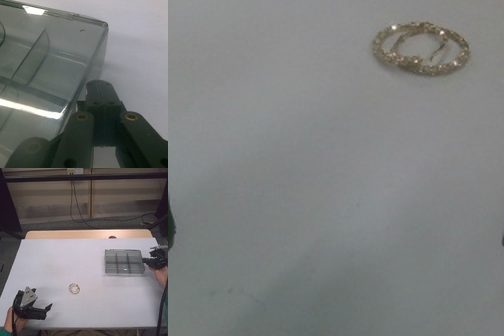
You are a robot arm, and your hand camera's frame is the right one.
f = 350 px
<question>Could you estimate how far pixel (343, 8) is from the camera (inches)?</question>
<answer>9.4 inches</answer>
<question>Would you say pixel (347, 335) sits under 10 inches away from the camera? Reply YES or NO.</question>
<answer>YES</answer>
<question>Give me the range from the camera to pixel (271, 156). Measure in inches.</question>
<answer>6.8 inches</answer>
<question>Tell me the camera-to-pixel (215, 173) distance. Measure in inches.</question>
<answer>6.6 inches</answer>
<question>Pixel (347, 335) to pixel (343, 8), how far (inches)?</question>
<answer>8.0 inches</answer>
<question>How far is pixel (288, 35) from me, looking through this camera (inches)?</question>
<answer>8.9 inches</answer>
